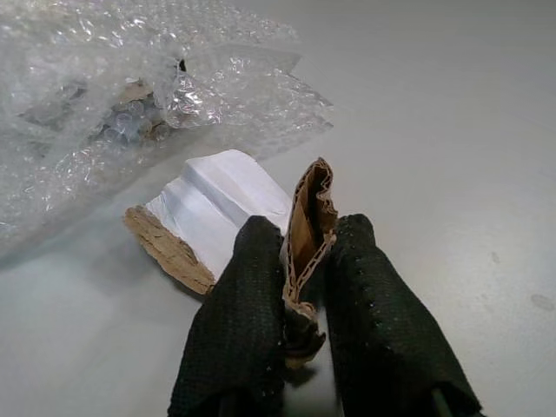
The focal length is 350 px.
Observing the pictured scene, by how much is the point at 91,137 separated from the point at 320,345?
0.11 metres

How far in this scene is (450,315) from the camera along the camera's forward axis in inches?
3.75

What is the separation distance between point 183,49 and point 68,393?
134 millimetres

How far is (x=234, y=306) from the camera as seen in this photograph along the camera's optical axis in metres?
0.07

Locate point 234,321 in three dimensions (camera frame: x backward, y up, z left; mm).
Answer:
(-62, -21, 8)

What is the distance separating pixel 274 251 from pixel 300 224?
0.01m

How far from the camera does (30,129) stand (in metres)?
0.12

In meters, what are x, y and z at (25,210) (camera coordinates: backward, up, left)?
(-0.112, -0.002, 0.080)

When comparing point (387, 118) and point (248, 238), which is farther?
point (387, 118)

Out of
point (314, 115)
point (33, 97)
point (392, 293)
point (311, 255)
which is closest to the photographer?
point (392, 293)

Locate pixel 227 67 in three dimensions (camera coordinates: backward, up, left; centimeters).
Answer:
(-16.2, 6.3, 2.3)

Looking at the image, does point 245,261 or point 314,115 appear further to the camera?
point 314,115

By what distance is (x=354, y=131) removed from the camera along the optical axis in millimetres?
162

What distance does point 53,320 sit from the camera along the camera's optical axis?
9.6cm

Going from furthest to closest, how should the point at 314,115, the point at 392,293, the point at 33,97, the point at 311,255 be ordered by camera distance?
the point at 314,115 → the point at 33,97 → the point at 311,255 → the point at 392,293

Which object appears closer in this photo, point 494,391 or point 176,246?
point 494,391

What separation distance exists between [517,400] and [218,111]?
134 millimetres

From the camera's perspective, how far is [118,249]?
112 mm

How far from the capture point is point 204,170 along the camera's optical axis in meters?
0.12

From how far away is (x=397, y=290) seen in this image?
6.6 centimetres

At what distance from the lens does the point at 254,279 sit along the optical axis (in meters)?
0.07

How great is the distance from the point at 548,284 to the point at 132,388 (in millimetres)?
119

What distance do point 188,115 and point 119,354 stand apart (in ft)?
0.30
